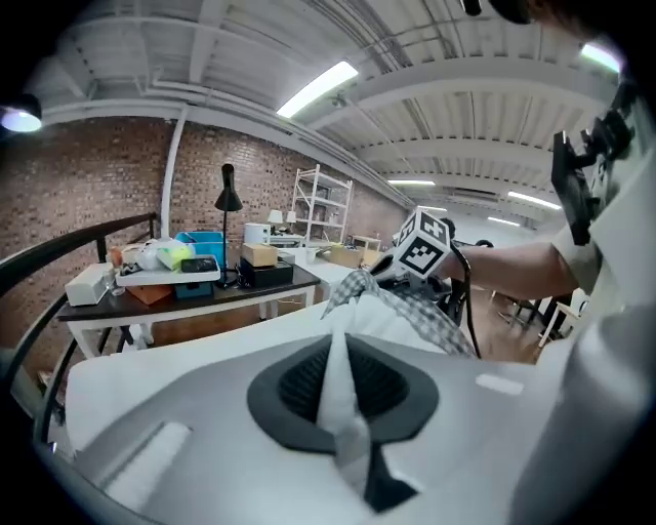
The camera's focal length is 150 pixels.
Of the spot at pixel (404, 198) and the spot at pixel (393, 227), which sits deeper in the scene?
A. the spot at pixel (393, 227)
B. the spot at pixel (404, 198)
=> A.
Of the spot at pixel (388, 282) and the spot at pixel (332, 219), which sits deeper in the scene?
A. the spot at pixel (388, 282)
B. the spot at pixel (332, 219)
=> B.
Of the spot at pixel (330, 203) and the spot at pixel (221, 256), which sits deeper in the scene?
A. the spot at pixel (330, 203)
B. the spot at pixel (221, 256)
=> A.
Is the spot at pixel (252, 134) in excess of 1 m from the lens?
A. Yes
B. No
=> A.
